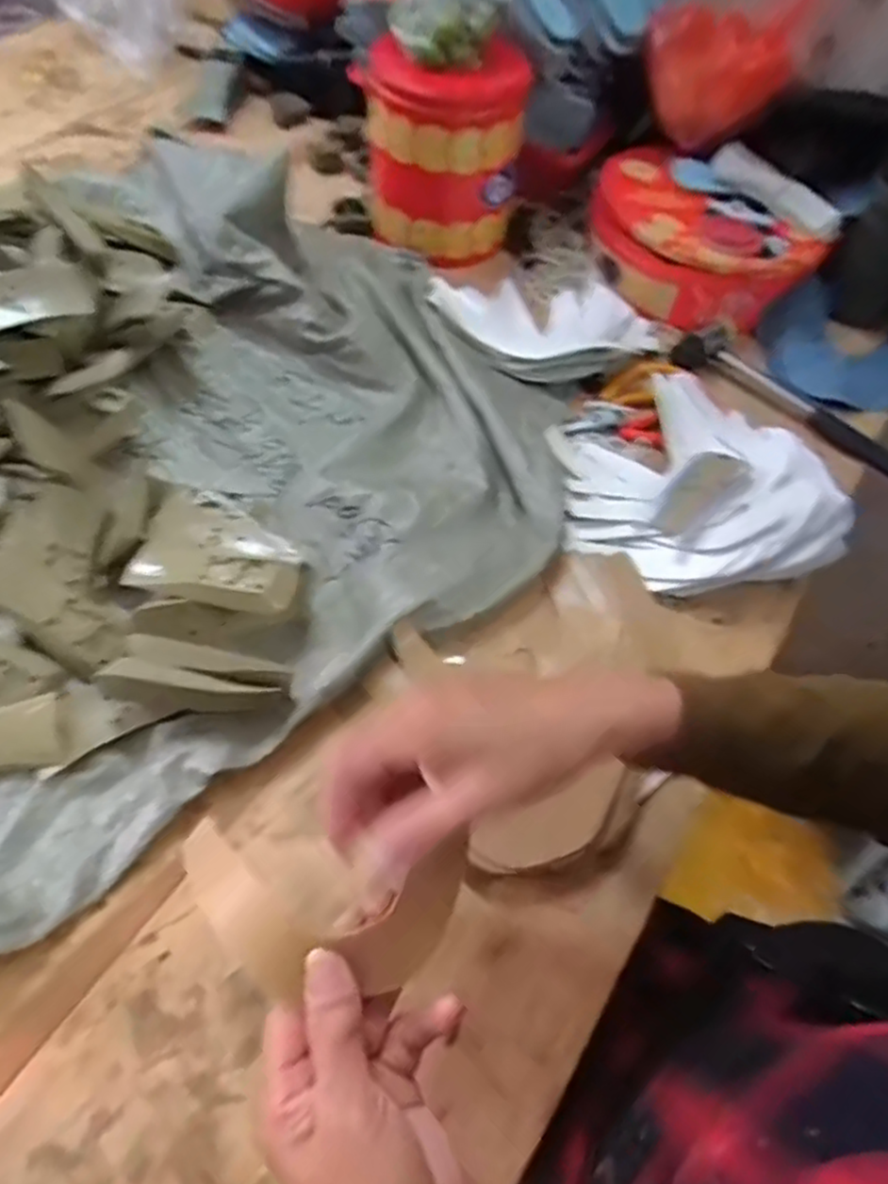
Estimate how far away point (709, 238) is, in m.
0.721
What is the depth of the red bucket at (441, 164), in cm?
72.5
